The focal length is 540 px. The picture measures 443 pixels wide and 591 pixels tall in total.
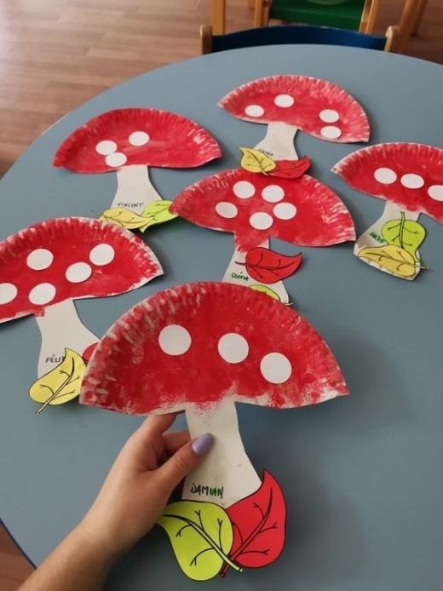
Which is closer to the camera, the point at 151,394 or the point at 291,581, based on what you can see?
the point at 291,581

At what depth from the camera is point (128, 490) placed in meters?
0.54

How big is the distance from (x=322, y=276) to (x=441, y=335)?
176mm

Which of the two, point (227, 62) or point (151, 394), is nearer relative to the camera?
point (151, 394)

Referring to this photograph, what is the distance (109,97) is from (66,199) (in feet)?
0.97

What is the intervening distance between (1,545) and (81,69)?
6.18ft

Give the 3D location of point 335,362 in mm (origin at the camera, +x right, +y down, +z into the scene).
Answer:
(139, 82, 656)

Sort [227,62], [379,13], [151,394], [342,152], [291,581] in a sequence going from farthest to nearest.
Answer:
[379,13] → [227,62] → [342,152] → [151,394] → [291,581]

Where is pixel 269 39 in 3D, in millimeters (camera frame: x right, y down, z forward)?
(109, -579, 1211)

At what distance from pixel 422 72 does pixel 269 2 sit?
39.0 inches

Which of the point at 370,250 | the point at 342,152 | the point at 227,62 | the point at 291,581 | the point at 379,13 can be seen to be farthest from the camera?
the point at 379,13

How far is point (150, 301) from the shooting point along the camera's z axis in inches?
26.4

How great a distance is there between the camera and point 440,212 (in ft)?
2.75

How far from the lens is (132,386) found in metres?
0.62

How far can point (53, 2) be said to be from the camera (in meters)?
2.66

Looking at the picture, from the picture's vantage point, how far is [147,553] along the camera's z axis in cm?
54

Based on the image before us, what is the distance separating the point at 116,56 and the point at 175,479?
221 cm

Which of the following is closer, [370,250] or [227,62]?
[370,250]

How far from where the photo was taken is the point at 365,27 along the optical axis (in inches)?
69.1

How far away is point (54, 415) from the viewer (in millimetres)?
622

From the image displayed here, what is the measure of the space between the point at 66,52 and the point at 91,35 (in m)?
0.17

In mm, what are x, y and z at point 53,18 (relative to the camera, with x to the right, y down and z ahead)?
(-804, -1325, 2561)

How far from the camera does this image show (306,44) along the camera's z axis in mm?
1163
